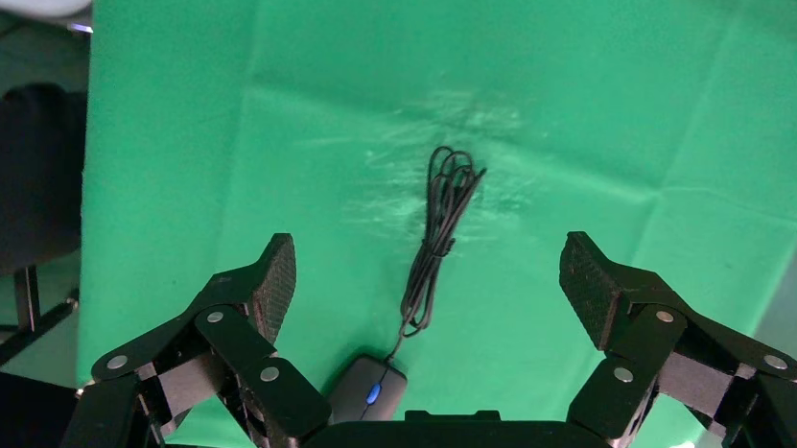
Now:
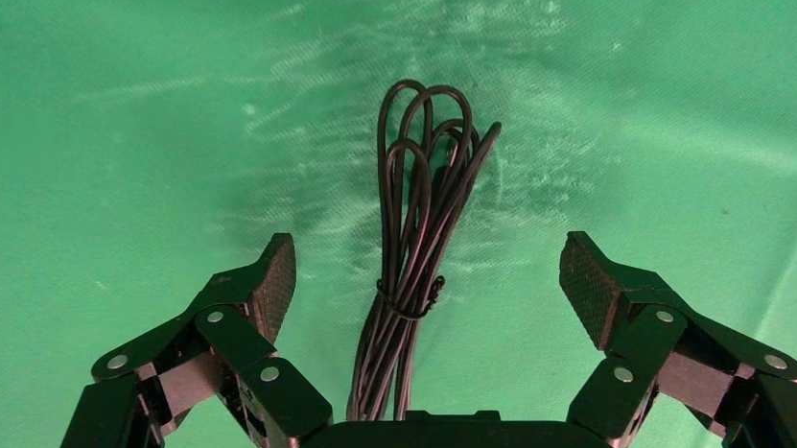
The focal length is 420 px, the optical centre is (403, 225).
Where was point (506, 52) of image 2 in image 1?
[492, 134]
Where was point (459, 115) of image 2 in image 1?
[467, 163]
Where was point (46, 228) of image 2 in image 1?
[266, 204]
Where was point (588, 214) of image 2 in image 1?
[530, 215]
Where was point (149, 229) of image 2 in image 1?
[313, 208]
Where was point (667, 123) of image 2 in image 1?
[570, 172]
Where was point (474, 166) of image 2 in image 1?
[473, 187]
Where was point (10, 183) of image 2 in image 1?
[255, 181]
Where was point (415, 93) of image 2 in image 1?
[449, 152]
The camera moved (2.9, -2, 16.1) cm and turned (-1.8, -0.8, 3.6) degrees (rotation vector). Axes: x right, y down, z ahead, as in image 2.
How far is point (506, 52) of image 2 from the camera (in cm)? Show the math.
Same point in image 1: (492, 134)
Lens distortion: small
Without the rotation = (492, 134) rotated by (1.8, 0.8, -3.6) degrees = (492, 114)
Shift in y = 114 - 52 = 62 px
Pixels from centre = 114 - 225 = -111 px
Depth = (focal length × move down - pixels from centre × move ahead) / shift = (420 × (-2) - (-111) × 16.1) / 62 = (-840 - (-1787.1)) / 62 = 947.1 / 62 = 15.3 cm
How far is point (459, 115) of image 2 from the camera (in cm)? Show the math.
Same point in image 1: (467, 163)
Lens distortion: small
Without the rotation = (467, 163) rotated by (1.8, 0.8, -3.6) degrees = (469, 145)
Shift in y = 145 - 115 = 30 px
Pixels from centre = 145 - 225 = -80 px
Depth = (focal length × move down - pixels from centre × move ahead) / shift = (420 × (-2) - (-80) × 16.1) / 30 = (-840 - (-1288)) / 30 = 448 / 30 = 14.9 cm
